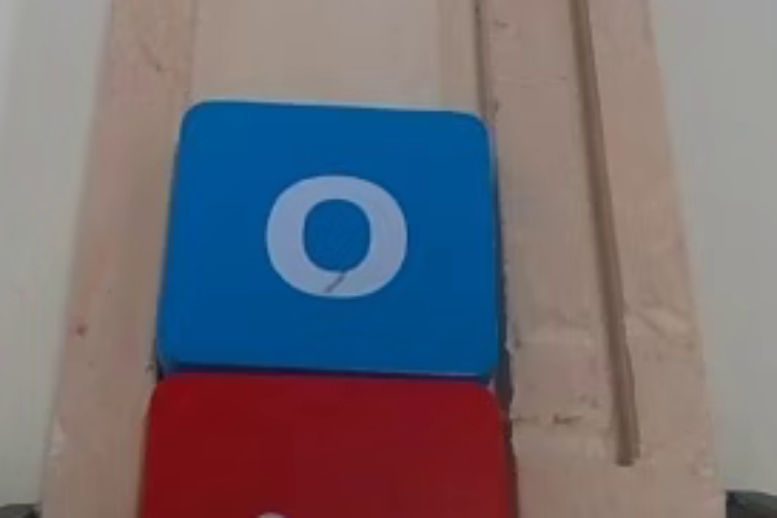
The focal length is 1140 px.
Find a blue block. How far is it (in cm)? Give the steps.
Position in the image: (334, 229)
Endpoints: (169, 236), (496, 245)
Size in the image = √((496 − 169)² + (245 − 236)²) = 327 px
Actual size ≈ 2.9 cm
Depth = focal length × actual size / size in the image = 1140 × 2.9 / 327 = 10.1 cm
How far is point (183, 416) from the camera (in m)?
0.094
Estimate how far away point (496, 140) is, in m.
0.115
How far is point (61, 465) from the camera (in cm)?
9.9
